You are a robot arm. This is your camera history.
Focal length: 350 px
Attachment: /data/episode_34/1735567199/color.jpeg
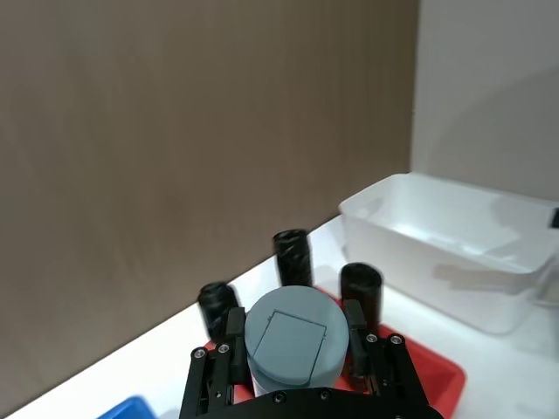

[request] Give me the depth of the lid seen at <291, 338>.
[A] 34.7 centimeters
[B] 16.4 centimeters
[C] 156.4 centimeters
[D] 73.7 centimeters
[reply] [B] 16.4 centimeters
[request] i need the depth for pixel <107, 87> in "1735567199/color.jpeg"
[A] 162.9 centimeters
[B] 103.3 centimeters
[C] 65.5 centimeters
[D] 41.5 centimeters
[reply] [D] 41.5 centimeters
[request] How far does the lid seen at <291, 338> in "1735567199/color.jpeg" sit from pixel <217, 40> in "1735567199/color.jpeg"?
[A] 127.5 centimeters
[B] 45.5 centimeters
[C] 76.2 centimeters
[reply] [B] 45.5 centimeters
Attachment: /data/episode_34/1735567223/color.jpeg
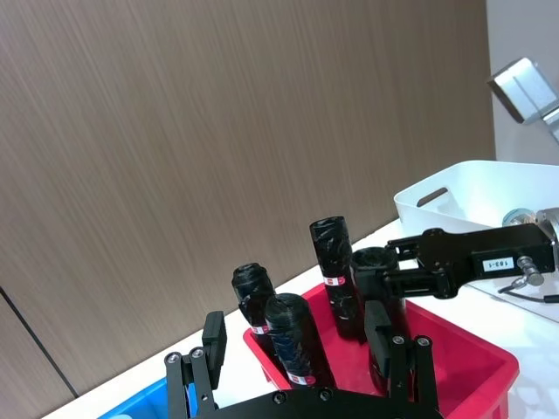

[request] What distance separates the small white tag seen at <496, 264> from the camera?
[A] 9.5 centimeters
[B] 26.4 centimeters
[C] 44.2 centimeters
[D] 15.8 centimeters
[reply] [B] 26.4 centimeters
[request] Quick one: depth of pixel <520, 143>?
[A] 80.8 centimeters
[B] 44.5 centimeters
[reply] [A] 80.8 centimeters
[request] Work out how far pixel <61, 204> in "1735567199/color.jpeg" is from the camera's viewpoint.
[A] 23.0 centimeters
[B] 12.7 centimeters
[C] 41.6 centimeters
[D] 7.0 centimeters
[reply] [C] 41.6 centimeters
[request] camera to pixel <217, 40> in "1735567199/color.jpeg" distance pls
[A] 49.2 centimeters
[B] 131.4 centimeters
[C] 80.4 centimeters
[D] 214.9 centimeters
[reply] [A] 49.2 centimeters
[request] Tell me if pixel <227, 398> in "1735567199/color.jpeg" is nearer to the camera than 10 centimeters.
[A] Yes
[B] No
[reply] [B] No
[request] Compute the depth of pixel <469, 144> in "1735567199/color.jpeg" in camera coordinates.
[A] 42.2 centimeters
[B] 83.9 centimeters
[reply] [B] 83.9 centimeters
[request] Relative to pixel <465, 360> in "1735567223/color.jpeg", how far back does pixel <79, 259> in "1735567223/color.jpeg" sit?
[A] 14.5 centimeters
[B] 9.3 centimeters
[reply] [A] 14.5 centimeters
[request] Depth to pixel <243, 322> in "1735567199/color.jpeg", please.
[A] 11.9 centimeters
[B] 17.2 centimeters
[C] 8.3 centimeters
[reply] [B] 17.2 centimeters
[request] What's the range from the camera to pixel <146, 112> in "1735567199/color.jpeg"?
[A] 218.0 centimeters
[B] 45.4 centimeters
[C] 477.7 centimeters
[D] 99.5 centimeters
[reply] [B] 45.4 centimeters
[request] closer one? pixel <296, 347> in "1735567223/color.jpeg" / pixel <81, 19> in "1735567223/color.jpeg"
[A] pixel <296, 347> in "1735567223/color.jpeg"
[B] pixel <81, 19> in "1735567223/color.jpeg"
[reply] [A] pixel <296, 347> in "1735567223/color.jpeg"
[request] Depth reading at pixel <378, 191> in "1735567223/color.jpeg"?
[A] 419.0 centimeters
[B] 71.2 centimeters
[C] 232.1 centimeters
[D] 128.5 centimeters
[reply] [B] 71.2 centimeters
